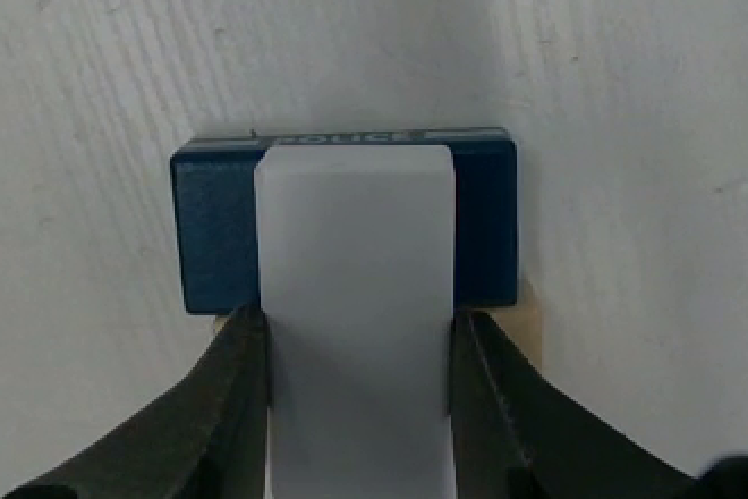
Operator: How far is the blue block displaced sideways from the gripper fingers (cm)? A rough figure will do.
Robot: 3 centimetres left
